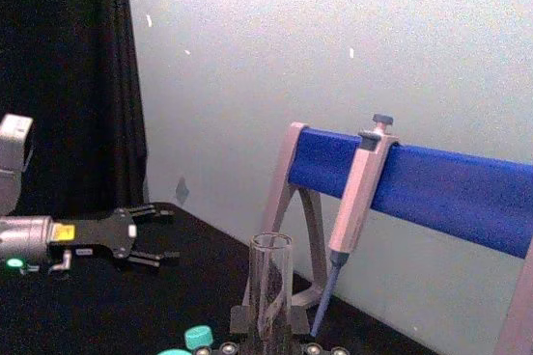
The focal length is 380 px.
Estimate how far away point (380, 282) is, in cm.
53.9
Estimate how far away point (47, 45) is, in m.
0.932
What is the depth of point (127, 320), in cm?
53.1
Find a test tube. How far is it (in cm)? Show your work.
Pixel: (270, 269)
Endpoints: (249, 312), (290, 313)
Apparent size = √((290 − 249)² + (313 − 312)²) = 41 px
Actual size ≈ 1.5 cm
Distance from the camera = focal length × actual size ÷ apparent size = 380 × 1.5 ÷ 41 = 13.9 cm
